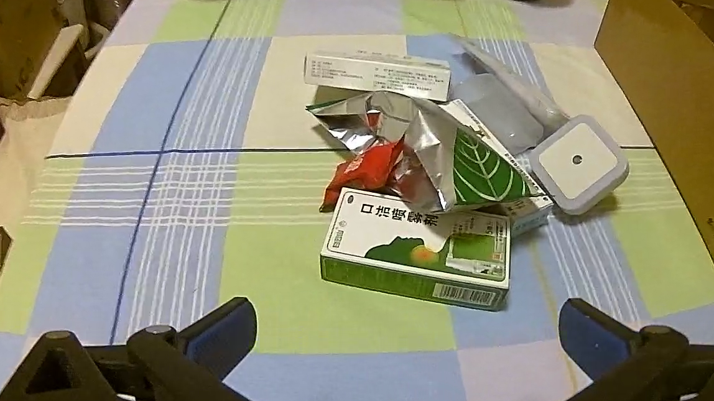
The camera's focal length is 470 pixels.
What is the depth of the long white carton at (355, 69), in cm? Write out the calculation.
Actual span: about 12.2 cm
Edge pixels: (304, 63), (449, 82)
Apparent span = sqrt((449 - 304)^2 + (82 - 63)^2) = 146 px
Distance from the camera = focal length * actual span / apparent span = 470 * 12.2 / 146 = 39.3 cm
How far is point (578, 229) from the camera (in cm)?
34.5
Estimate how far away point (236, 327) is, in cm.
12.3
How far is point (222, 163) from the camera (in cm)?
35.0
